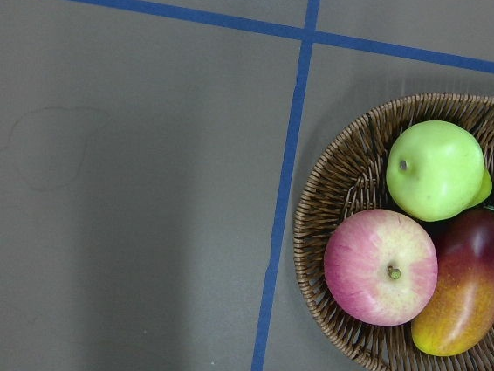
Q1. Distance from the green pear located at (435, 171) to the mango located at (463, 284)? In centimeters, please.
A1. 8.7 cm

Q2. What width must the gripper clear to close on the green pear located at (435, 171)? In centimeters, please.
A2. 6.9 cm

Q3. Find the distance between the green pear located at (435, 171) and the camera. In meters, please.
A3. 0.289 m

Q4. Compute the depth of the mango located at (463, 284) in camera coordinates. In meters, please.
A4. 0.297 m

